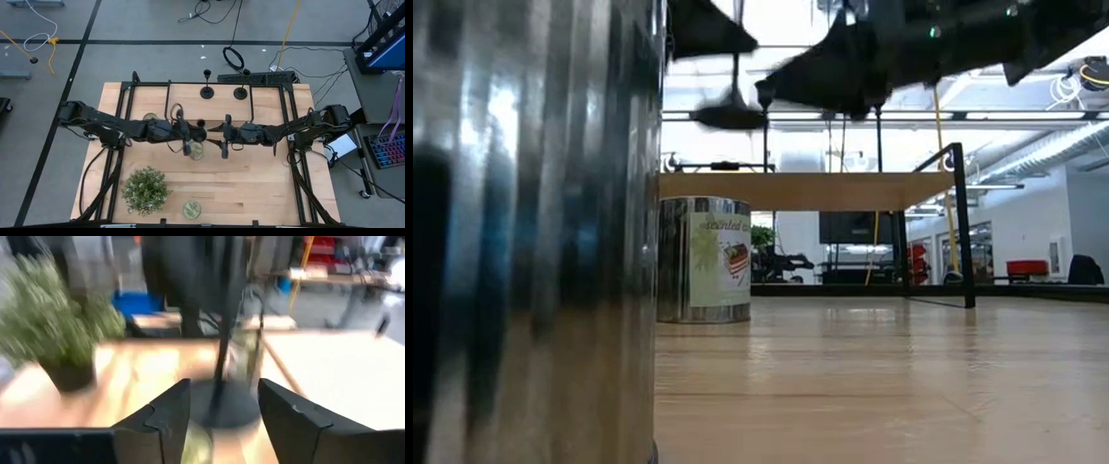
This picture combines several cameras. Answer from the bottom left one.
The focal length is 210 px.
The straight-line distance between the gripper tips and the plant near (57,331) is 276 millimetres.
